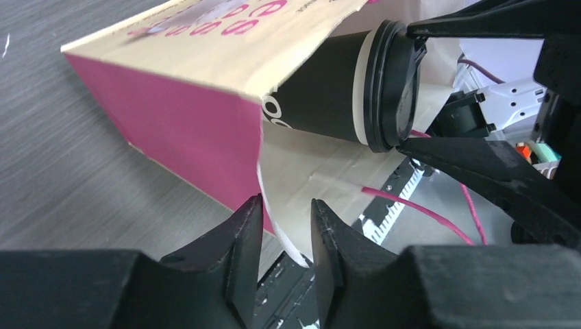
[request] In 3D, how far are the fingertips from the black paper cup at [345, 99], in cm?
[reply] 7.8 cm
